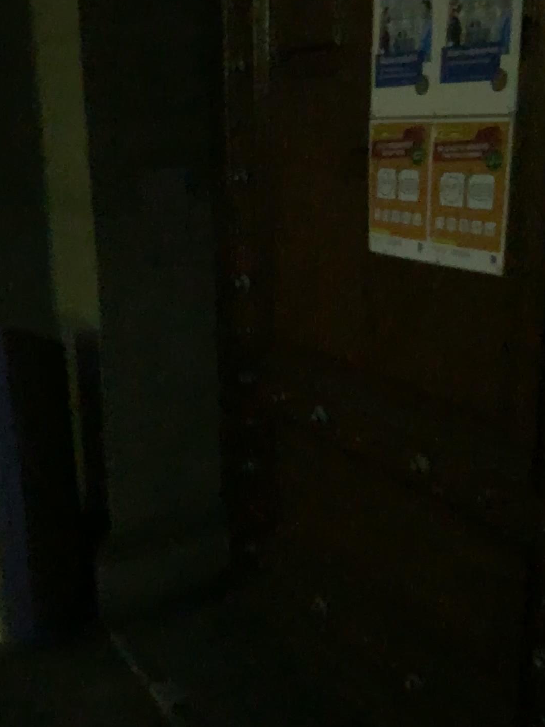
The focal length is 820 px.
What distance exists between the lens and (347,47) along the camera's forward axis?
6.24 ft

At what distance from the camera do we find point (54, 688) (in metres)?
2.31

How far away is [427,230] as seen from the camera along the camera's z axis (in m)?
1.77

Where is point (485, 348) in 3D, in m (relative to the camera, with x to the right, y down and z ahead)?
(0.44, -0.03, 1.69)

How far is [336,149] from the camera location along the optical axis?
200 centimetres

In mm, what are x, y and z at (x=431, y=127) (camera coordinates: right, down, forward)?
(333, -493, 1703)

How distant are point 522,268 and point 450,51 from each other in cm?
46

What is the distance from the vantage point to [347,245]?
6.64ft

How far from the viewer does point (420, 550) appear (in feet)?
6.48

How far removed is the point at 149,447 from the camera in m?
2.61

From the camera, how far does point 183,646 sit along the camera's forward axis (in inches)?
96.8

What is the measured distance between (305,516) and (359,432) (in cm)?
43

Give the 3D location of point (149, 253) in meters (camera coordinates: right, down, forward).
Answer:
(-0.37, -0.33, 2.46)

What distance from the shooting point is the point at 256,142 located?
232 cm
